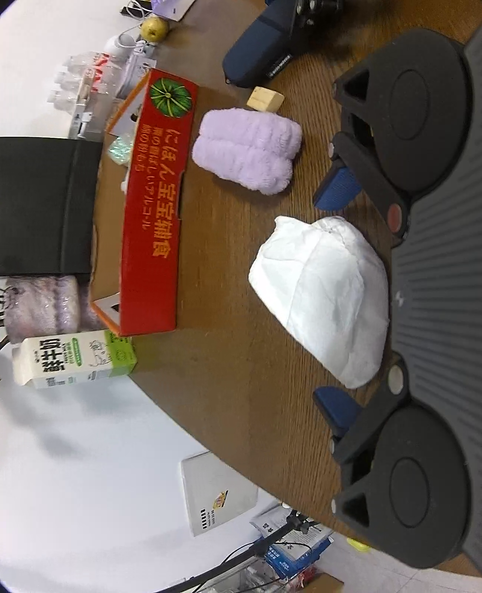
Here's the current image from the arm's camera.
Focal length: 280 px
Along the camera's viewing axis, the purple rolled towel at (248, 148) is 16 cm out.
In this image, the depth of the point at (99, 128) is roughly 41 cm.
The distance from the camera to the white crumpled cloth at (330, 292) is 13 cm.
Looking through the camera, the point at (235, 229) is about 23 cm away.
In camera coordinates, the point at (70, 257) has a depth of 42 cm.
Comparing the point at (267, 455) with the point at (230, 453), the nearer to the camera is the point at (267, 455).
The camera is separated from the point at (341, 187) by 11 cm.
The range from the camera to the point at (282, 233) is 17 cm.
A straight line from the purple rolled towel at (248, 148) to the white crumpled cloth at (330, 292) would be 10 cm long.
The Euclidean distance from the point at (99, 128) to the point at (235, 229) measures 43 cm.
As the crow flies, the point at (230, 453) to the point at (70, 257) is 41 cm.
